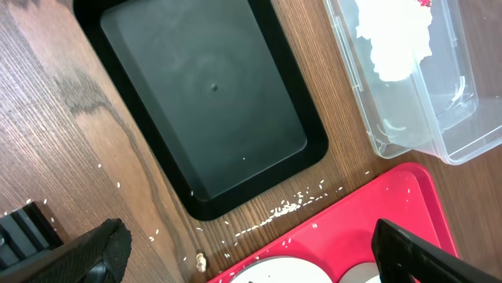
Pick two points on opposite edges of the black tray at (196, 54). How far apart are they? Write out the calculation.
Physical span ≈ 20.8 cm
Opposite edges: (133, 116), (283, 32)
Span in pixels = √((283 − 133)² + (116 − 32)²) = 172 px
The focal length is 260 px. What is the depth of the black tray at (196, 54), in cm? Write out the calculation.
Distance from the camera = focal length × physical span / span in pixels = 260 × 20.8 / 172 = 31.4 cm
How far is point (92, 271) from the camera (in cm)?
8.0
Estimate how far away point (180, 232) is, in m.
0.326
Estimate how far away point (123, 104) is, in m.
0.293
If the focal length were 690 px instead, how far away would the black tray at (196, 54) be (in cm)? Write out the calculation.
Distance from the camera = focal length × physical span / span in pixels = 690 × 20.8 / 172 = 83.4 cm
